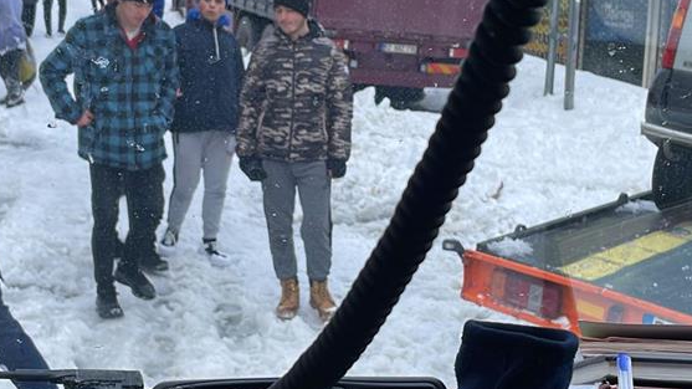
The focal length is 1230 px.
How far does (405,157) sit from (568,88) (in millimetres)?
1696

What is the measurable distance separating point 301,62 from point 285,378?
479cm

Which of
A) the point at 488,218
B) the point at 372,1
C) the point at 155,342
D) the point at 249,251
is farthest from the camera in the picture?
the point at 372,1

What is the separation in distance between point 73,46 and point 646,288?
3009mm

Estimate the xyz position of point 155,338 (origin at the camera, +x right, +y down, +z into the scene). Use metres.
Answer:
(-0.81, 0.62, 5.31)

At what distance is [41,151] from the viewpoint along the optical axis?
29.4 feet

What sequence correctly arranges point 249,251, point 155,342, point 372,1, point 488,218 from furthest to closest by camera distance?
1. point 372,1
2. point 488,218
3. point 249,251
4. point 155,342

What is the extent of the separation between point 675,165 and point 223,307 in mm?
2152

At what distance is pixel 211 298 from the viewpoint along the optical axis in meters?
5.90

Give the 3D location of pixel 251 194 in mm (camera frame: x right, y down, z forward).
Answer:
(-557, -1, 7295)

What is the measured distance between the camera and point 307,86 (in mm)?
5818

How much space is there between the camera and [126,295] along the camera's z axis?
591 cm

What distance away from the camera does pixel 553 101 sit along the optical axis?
8622 mm

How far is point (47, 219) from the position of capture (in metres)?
7.05

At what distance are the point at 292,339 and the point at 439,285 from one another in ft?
2.25

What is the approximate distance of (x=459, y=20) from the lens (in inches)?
378

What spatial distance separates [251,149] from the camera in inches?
232

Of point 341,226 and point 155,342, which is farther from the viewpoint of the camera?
point 341,226

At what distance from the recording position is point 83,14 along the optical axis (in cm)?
616

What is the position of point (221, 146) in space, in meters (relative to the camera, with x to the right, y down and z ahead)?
(-0.66, -0.26, 6.57)

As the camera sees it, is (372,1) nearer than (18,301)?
No

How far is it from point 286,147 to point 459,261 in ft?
3.29

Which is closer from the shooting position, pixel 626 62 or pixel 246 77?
pixel 246 77
